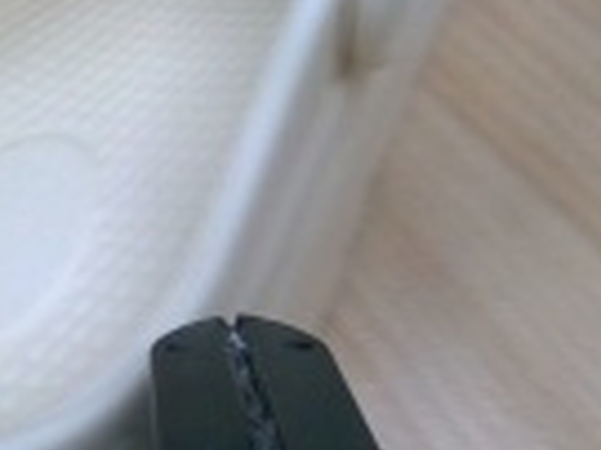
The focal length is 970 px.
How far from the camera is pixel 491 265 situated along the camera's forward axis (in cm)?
17.9

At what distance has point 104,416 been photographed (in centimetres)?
9.9

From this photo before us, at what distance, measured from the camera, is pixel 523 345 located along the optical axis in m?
0.17

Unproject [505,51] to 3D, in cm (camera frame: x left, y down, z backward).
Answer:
(-4.0, -3.5, -21.2)

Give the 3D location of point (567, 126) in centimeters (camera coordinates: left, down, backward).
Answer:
(-5.0, -1.8, -20.0)

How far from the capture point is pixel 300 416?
0.280 feet

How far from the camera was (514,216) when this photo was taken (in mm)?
186

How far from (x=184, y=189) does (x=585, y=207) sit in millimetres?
73

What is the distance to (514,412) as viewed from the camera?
0.532 ft

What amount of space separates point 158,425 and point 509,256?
11.0cm

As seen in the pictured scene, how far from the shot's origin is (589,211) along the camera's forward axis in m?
0.19

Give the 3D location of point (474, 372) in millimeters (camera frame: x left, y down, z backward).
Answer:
(-28, 25, -166)

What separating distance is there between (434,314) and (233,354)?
0.260 feet

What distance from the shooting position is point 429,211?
18.6 centimetres

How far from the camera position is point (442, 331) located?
0.17 m
